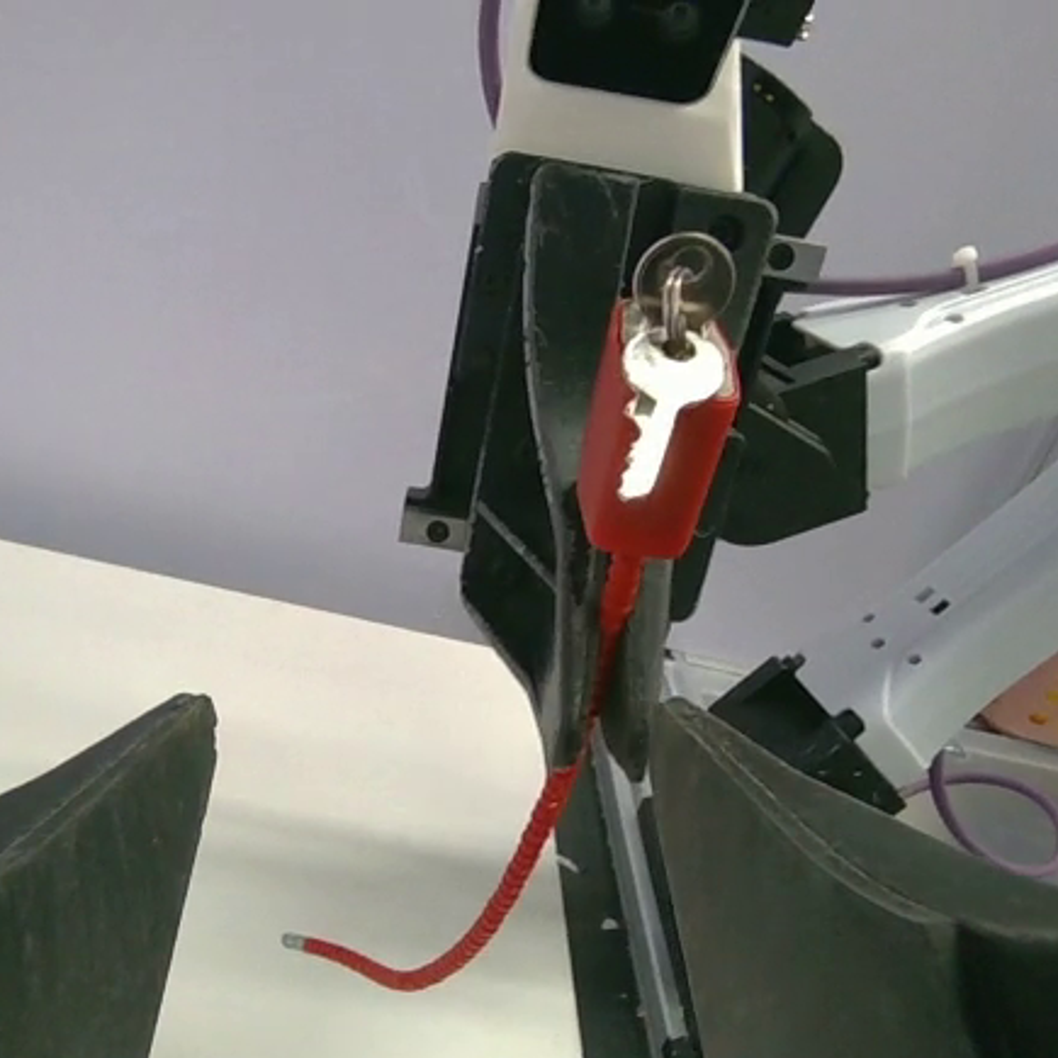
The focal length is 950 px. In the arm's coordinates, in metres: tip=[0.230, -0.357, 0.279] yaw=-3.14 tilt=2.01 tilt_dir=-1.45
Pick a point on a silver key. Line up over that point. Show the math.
Silver key: pixel (670, 383)
Where the gripper would land: below the picture
Offset right in the picture ≈ 0.024 m
Offset up in the picture ≈ 0.013 m
Picture right, in the arm's axes = (cos(yaw), sin(yaw)) = (cos(-3.14), sin(-3.14)) = (-1.000, -0.002)
Picture up, in the arm's axes = (-sin(yaw), cos(yaw)) = (0.002, -1.000)
Move = offset right × picture right + offset up × picture up = 0.024 × (-1.000, -0.002) + 0.013 × (0.002, -1.000) = (-0.024, -0.013) m
New position = tip + move = (0.230, -0.357) + (-0.024, -0.013) = (0.206, -0.370) m
Length of the move = √((-0.024)² + (-0.013)²) = 0.027 m
Lined up before the move (within 0.02 m)? 0.027 ≥ 0.02, so no
